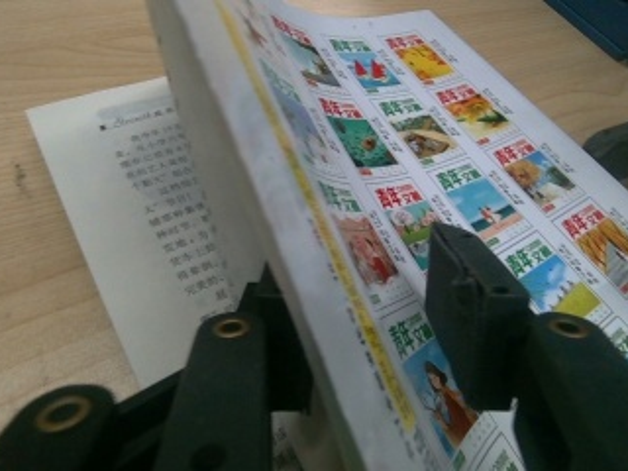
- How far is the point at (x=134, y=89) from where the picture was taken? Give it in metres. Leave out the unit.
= 0.172
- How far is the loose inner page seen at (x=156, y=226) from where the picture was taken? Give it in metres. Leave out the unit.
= 0.143
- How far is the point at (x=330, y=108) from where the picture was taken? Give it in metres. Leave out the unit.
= 0.163
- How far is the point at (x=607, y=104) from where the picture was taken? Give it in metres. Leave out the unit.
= 0.226
